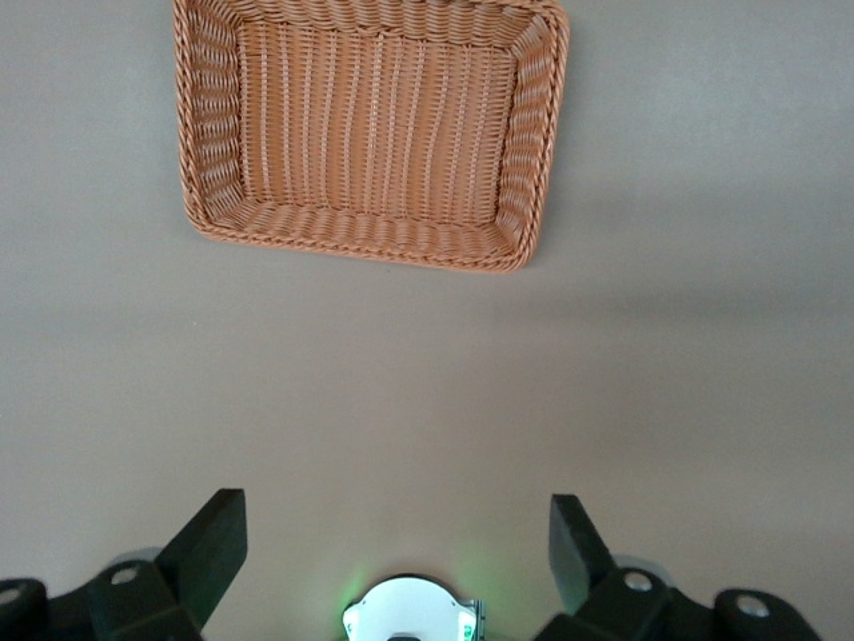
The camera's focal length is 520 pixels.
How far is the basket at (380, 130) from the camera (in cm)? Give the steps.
Actual span ≈ 34.7 cm
Edge pixels: (180, 135), (554, 135)
Span in pixels = 554 - 180 = 374 px
Depth = focal length · actual span / span in pixels = 520 · 34.7 / 374 = 48.2 cm
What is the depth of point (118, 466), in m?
0.666
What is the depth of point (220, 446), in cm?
65.2
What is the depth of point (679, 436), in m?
0.631
